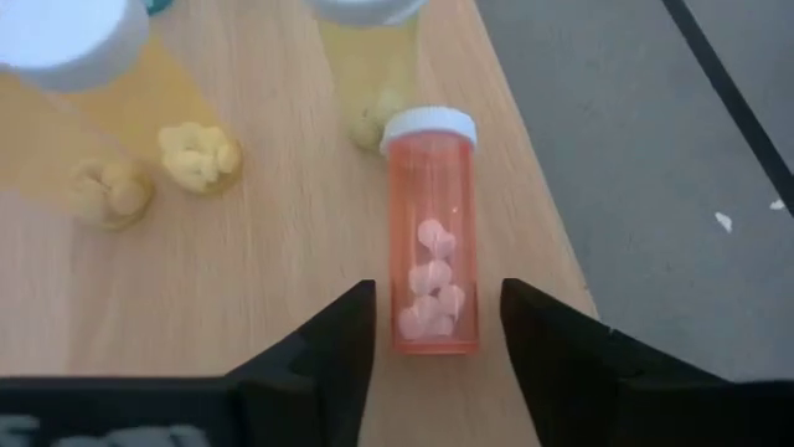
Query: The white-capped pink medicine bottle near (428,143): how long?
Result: about 0.064 metres
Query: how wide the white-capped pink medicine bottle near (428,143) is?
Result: about 0.024 metres
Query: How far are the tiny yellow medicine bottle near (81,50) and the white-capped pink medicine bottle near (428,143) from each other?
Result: about 0.075 metres
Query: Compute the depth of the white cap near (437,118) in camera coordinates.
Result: about 0.104 metres
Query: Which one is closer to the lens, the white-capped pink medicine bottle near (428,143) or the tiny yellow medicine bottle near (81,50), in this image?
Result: the tiny yellow medicine bottle
